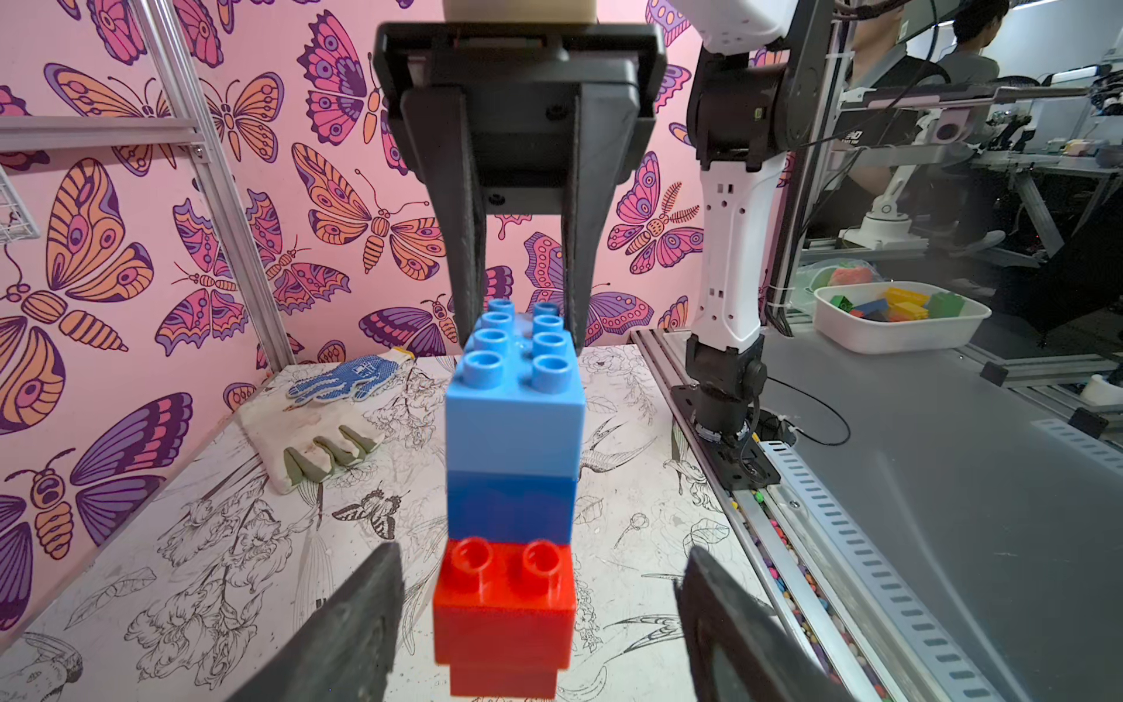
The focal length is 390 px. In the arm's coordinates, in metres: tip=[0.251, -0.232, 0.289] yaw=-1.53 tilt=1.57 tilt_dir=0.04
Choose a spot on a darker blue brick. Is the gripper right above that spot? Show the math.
Darker blue brick: at (510, 507)
Where the gripper would land: (544, 565)
Error right in the picture ≈ -0.007 m
Error up in the picture ≈ 0.003 m
Picture right, in the arm's axes = (cos(yaw), sin(yaw)) = (cos(-1.53), sin(-1.53)) = (0.041, -0.999)
Picture up, in the arm's axes = (-sin(yaw), cos(yaw)) = (0.999, 0.041)
Move = error right × picture right + error up × picture up = -0.007 × (0.041, -0.999) + 0.003 × (0.999, 0.041) = (0.003, 0.007) m
Goal = tip + move = (0.251, -0.232) + (0.003, 0.007) = (0.254, -0.225) m
Distance to move = √(0.003² + 0.007²) = 0.008 m
Lined up (within 0.02 m)? 0.008 < 0.02, so yes
